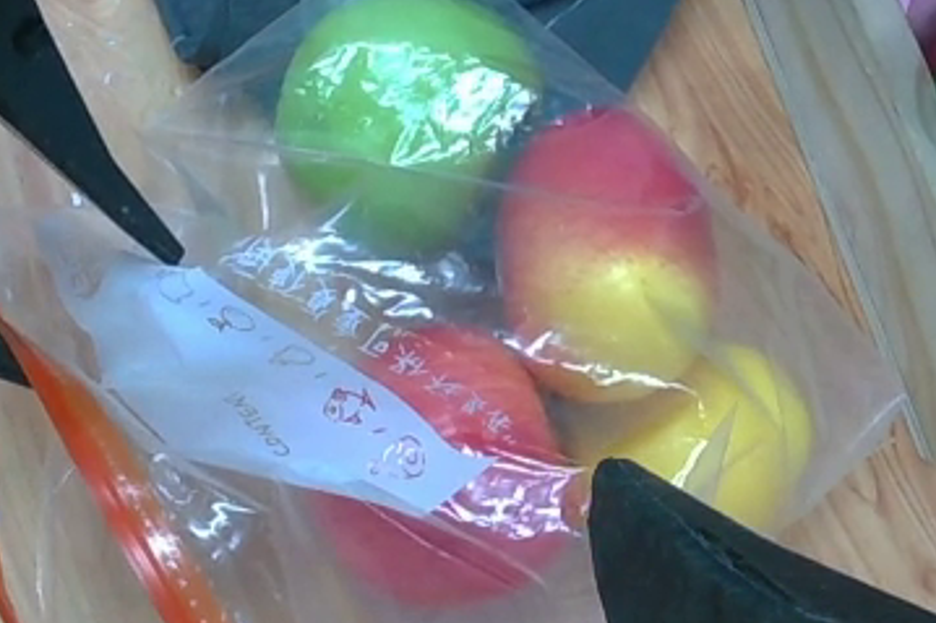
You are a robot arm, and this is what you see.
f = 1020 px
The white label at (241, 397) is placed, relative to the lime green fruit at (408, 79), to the left in this shot.
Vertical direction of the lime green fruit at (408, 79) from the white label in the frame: up
